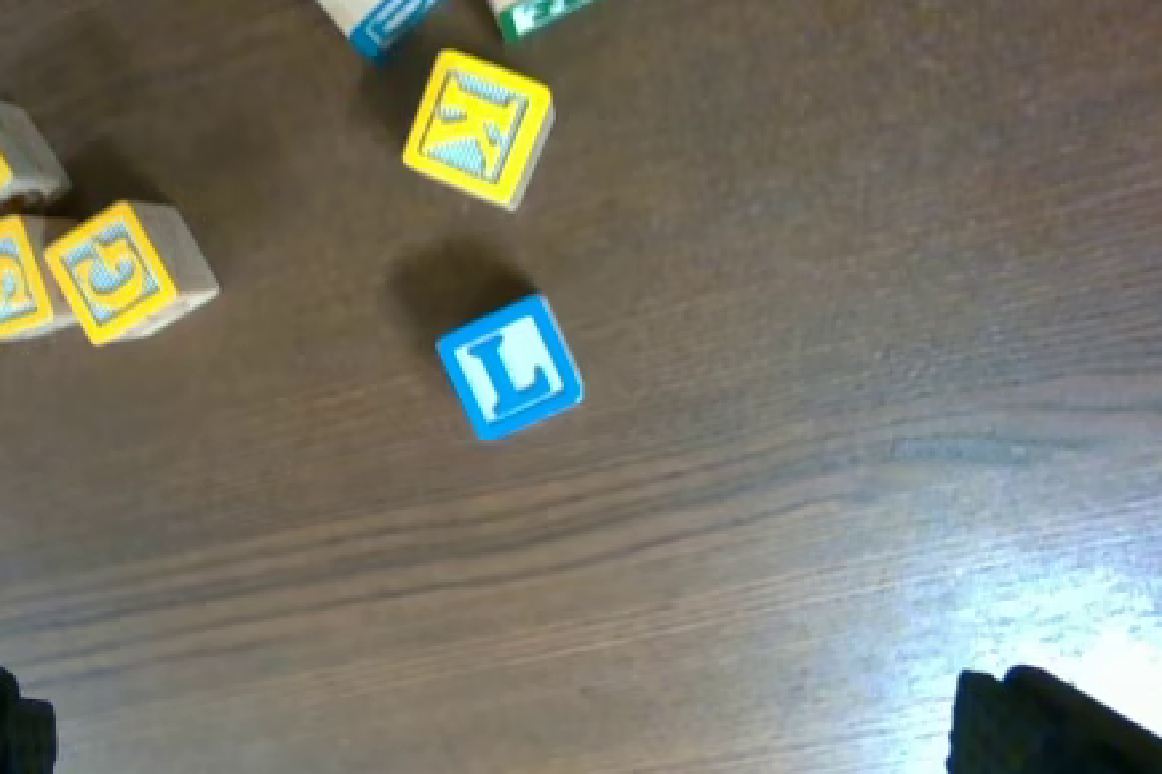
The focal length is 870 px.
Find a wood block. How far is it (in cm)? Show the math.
Position in the image: (126, 262)
Endpoints: (69, 305), (190, 237)
Size in pixels = sqrt((190 - 69)**2 + (305 - 237)**2) = 139 px
True size ~ 3.9 cm
Distance = focal length * true size / size in pixels = 870 * 3.9 / 139 = 24.4 cm
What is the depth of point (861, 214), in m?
0.239
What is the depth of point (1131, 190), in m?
0.229
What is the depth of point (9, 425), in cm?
28.5
